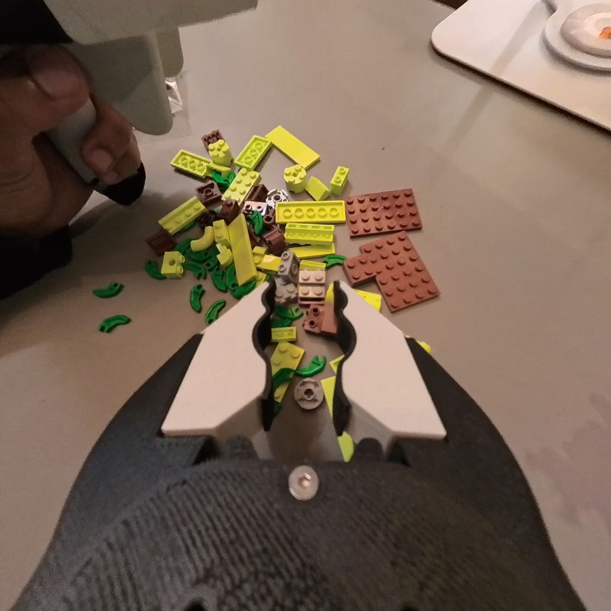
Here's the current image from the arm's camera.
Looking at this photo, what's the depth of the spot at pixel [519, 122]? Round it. ~0.19 m.
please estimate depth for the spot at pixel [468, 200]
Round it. ~0.18 m.
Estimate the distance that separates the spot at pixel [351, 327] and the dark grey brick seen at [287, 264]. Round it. ~0.07 m.
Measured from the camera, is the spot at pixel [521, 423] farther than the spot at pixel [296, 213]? No.
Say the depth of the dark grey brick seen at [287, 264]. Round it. ~0.16 m.
